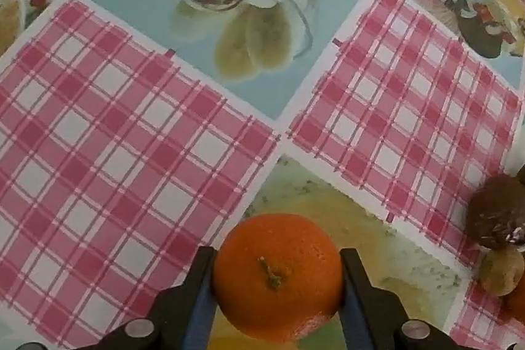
> If a sheet were pulled sideways across the picture so it covered the orange at (277,284) before the dark wrinkled avocado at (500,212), which side would it come from, left or right?
left
> If this photo were flipped top-to-bottom, which side of the orange at (277,284) would the dark wrinkled avocado be on: right or left?
right
> If this photo were converted to a disparity image with closer points shown lighter, which would be lighter, the dark wrinkled avocado or the orange at (277,284)?
the orange
> Suppose the orange at (277,284) and the dark wrinkled avocado were shifted, keeping their distances from the camera, so it looked straight through both. Which would be in front, the dark wrinkled avocado or the orange at (277,284)?
the orange
